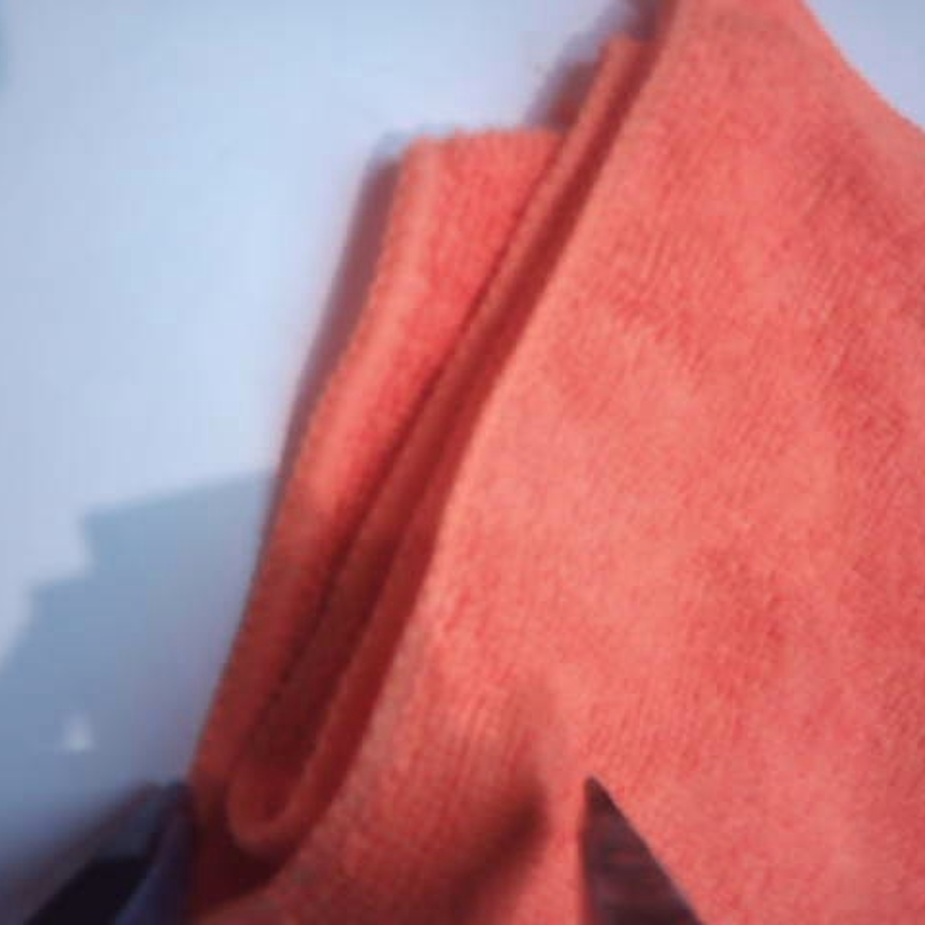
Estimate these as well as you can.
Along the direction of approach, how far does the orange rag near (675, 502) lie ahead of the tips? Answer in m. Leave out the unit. 0.045
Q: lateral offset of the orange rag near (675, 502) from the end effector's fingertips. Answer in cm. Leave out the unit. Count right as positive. +3.9
